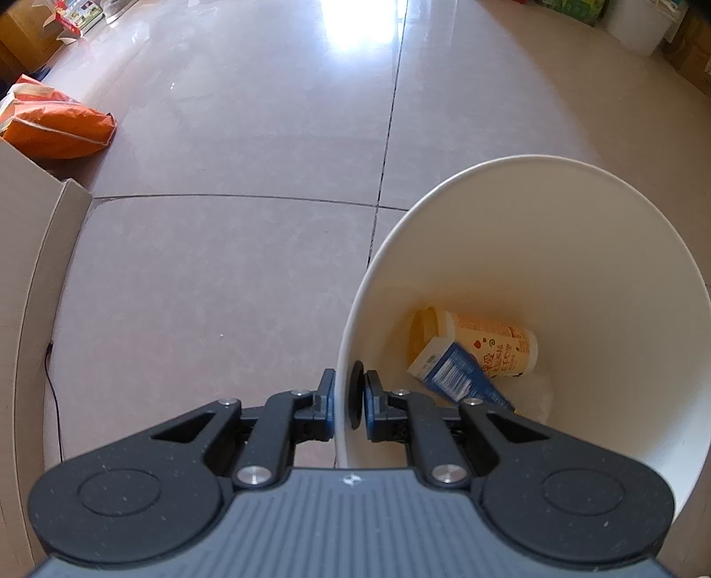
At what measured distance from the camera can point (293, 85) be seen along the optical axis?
1.660 feet

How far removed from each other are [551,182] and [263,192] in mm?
398

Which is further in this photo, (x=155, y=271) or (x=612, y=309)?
(x=155, y=271)

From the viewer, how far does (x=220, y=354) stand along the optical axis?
406mm

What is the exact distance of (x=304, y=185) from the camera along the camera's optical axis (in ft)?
1.481

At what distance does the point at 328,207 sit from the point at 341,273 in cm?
9.5

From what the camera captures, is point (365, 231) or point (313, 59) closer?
point (365, 231)

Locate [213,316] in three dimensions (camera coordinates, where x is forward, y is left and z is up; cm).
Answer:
(41.8, 18.6, -2.7)

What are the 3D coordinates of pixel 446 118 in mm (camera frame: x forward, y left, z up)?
(465, -151, 285)

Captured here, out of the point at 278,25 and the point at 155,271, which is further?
the point at 278,25

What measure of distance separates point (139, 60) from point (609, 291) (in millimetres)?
1119

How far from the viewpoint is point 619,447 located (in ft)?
0.546

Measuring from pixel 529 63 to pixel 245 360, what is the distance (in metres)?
0.769

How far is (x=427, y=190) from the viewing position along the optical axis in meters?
0.437

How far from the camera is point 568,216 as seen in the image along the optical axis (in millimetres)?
164

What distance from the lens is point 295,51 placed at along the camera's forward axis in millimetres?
533

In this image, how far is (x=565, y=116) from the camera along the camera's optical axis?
457mm
